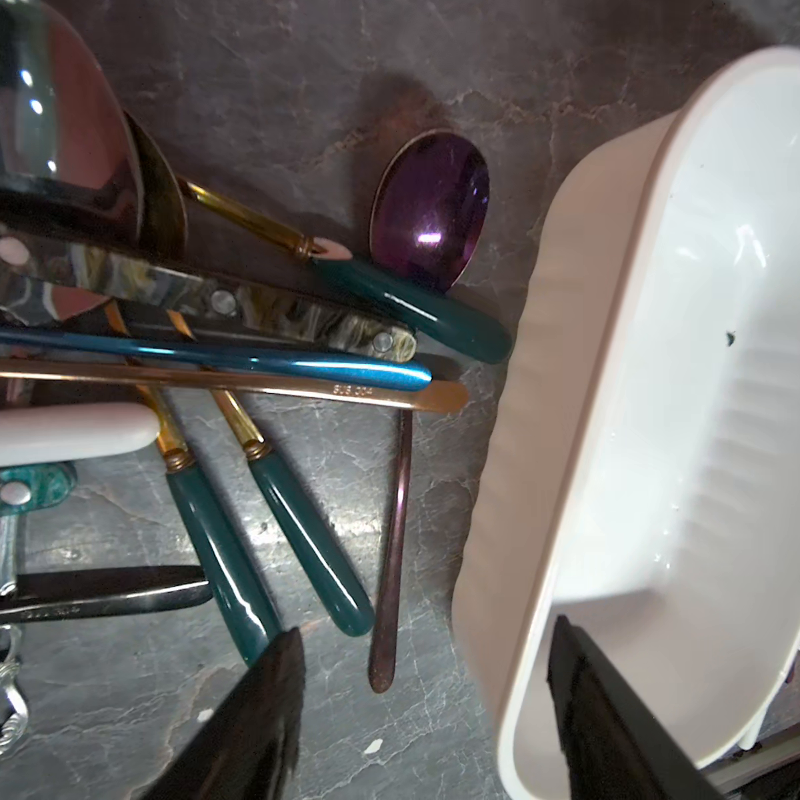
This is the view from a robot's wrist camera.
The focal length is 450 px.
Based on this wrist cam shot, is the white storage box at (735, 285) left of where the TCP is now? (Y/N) N
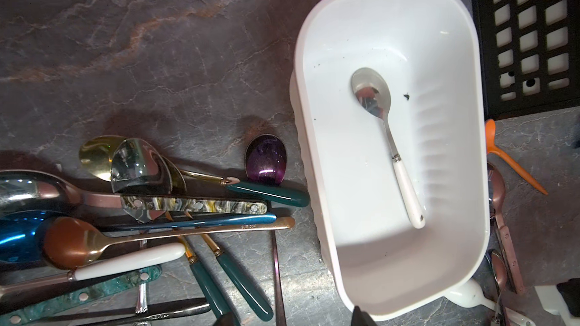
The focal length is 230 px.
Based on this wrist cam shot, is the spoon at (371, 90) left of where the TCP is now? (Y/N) N
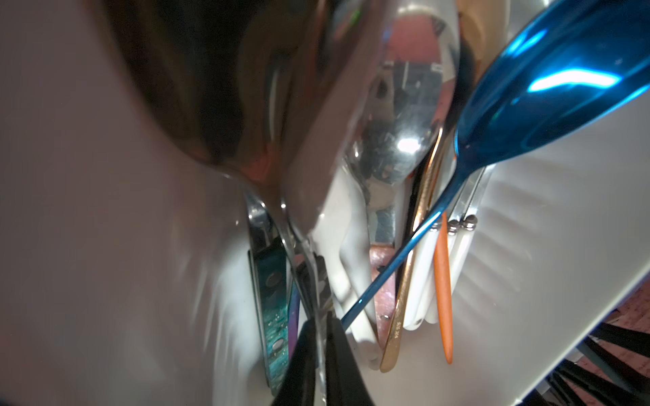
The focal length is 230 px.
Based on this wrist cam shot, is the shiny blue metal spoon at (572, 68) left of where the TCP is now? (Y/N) N
